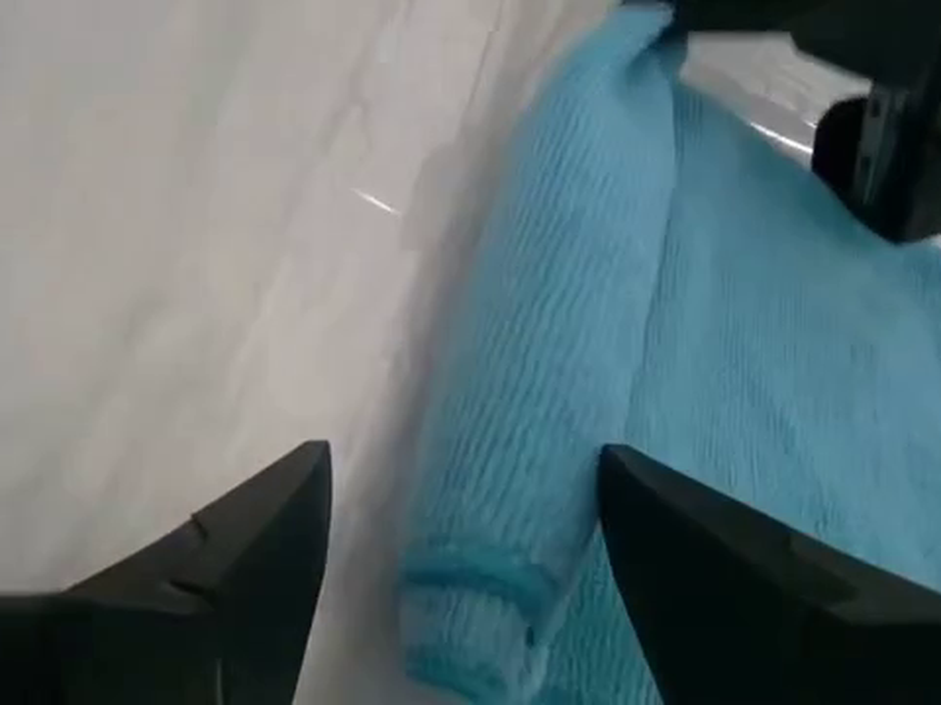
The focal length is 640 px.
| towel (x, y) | (x=524, y=451) |
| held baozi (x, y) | no held baozi in view |
